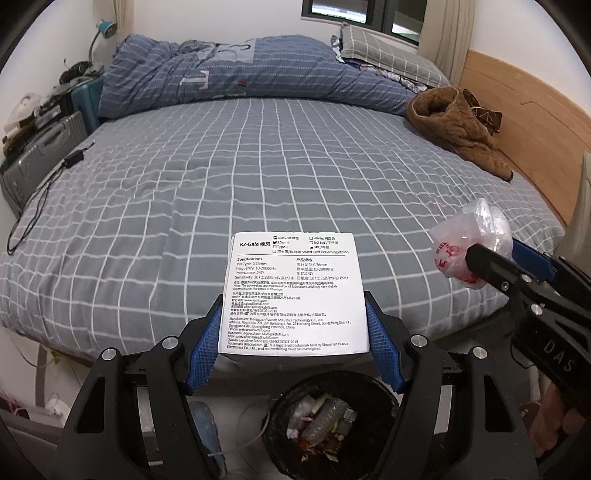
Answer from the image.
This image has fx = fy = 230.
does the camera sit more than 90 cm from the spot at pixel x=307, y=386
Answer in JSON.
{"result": false}
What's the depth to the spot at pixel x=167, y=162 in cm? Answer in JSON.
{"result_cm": 39.5}
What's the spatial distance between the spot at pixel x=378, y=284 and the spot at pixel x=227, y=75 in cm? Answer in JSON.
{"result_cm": 91.2}
